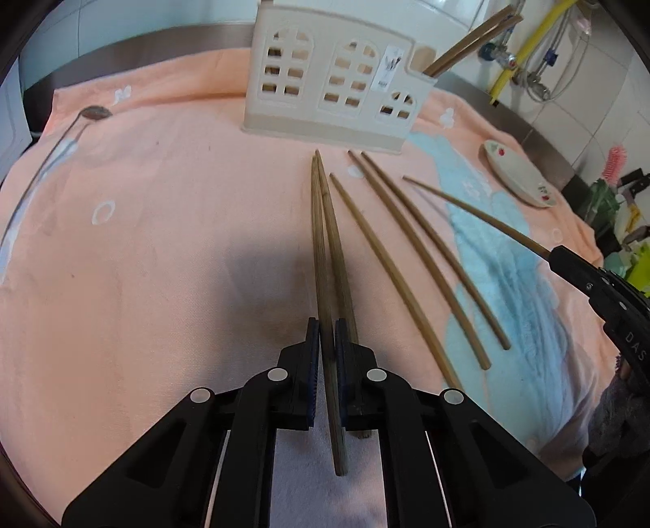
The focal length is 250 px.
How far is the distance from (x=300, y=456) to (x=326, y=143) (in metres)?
0.269

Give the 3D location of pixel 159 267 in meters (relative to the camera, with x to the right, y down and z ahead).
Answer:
(-0.105, 0.003, 0.131)

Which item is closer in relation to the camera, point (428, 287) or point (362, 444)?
point (362, 444)

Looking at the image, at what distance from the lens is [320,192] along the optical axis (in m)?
0.197

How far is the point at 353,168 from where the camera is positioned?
0.761 ft

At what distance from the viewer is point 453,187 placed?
274mm

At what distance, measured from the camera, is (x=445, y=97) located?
13.42 inches

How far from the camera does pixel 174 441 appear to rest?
0.045m

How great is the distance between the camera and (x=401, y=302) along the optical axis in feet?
0.529

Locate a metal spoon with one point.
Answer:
(53, 150)

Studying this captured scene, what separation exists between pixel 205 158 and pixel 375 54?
182mm

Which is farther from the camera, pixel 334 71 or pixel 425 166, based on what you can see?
pixel 425 166

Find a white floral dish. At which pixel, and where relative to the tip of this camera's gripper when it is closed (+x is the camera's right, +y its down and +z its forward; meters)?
[520,175], offset (0.399, -0.215, 0.250)

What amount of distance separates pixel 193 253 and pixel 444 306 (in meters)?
0.177

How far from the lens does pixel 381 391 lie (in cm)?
6.7

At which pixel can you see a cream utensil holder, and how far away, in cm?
(337, 77), 18.8 cm

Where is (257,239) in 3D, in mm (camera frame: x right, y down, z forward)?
(-46, -15, 161)

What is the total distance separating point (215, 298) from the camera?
0.132 m

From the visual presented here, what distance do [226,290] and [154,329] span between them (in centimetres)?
5.0

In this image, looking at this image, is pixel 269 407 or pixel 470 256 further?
pixel 470 256
